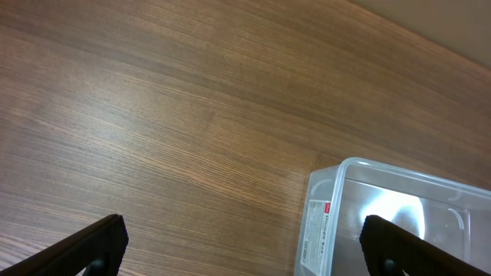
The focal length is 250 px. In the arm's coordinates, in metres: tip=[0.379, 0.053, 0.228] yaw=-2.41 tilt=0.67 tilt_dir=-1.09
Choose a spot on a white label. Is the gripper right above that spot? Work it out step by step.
White label: pixel (314, 245)
Spot straight below the gripper: (209, 198)
Offset right in the picture: about 0.117 m
Offset up in the picture: about -0.050 m
Picture right, in the arm's axes = (cos(yaw), sin(yaw)) = (cos(-2.41), sin(-2.41)) = (-0.744, -0.668)
Picture up, in the arm's axes = (-sin(yaw), cos(yaw)) = (0.668, -0.744)
Move = offset right * picture right + offset up * picture up = 0.117 * (-0.744, -0.668) + (-0.050) * (0.668, -0.744) = (-0.120, -0.041) m
Target = tip + move = (0.379, 0.053) + (-0.120, -0.041) = (0.259, 0.012) m
Distance to move = sqrt((-0.120)^2 + (-0.041)^2) = 0.127 m
Lined up (within 0.02 m)? 0.127 >= 0.02, so no
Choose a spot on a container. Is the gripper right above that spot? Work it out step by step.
Container: pixel (435, 206)
Spot straight below the gripper: (209, 198)
Offset right in the picture: about 0.362 m
Offset up in the picture: about -0.013 m
Picture right, in the arm's axes = (cos(yaw), sin(yaw)) = (cos(-2.41), sin(-2.41)) = (-0.744, -0.668)
Picture up, in the arm's axes = (-sin(yaw), cos(yaw)) = (0.668, -0.744)
Move = offset right * picture right + offset up * picture up = 0.362 * (-0.744, -0.668) + (-0.013) * (0.668, -0.744) = (-0.278, -0.232) m
Target = tip + move = (0.379, 0.053) + (-0.278, -0.232) = (0.101, -0.179) m
Distance to move = sqrt((-0.278)^2 + (-0.232)^2) = 0.362 m
Lined up (within 0.02 m)? 0.362 >= 0.02, so no
